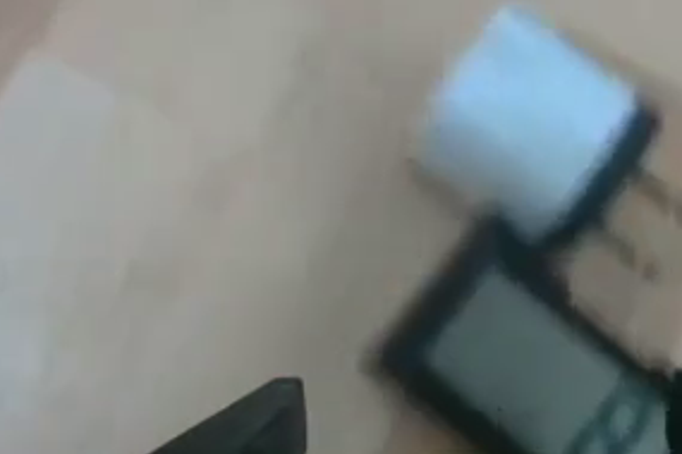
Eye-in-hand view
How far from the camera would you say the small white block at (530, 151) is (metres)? Around 0.128 m
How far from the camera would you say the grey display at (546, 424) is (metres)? Around 0.135 m
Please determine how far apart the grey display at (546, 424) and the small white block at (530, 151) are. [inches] Around 1.8 in
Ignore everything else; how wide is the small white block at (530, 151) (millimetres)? Around 35 mm
